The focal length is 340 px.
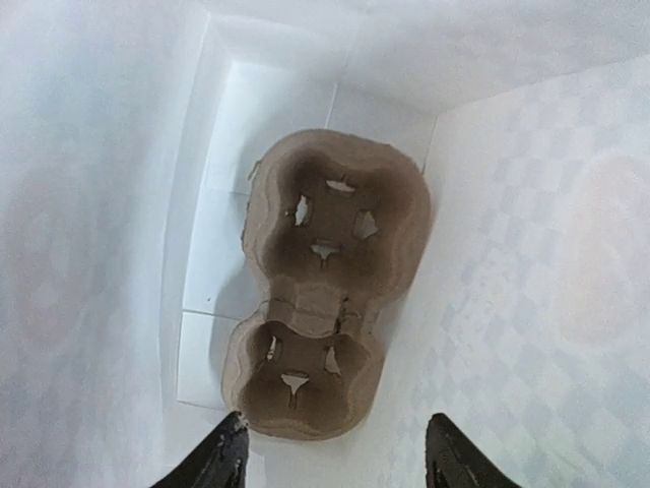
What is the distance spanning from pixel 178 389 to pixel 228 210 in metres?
0.163

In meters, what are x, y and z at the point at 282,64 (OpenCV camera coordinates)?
(-0.034, -0.125, 0.201)

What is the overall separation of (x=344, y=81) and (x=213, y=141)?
3.83 inches

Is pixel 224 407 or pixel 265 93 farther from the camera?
pixel 224 407

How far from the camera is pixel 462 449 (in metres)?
0.069

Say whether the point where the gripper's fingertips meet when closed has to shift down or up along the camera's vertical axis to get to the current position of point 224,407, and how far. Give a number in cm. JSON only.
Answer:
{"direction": "down", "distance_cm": 8.3}

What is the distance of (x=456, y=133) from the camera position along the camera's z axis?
0.200 meters

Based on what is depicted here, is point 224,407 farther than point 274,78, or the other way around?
point 224,407

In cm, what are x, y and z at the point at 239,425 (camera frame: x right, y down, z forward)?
(-2.7, 4.8, 8.6)

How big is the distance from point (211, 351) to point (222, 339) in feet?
0.053

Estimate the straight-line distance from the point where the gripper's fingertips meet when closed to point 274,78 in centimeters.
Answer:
20.9

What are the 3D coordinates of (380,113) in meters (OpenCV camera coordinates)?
(0.032, -0.097, 0.220)

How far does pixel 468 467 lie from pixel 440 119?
0.714 ft

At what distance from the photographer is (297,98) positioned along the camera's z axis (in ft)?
0.697

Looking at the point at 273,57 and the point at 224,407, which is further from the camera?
the point at 224,407

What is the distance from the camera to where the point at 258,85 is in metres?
0.207

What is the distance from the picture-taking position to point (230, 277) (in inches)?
9.52

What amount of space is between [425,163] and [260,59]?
0.134m

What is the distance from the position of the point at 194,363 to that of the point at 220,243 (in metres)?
0.106

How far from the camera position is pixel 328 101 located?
0.706 ft

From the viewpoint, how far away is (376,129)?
224mm

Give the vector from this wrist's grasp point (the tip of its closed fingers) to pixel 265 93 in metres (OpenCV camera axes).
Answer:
(-0.047, -0.161, 0.116)

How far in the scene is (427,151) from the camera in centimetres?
23.1

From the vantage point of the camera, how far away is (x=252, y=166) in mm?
222
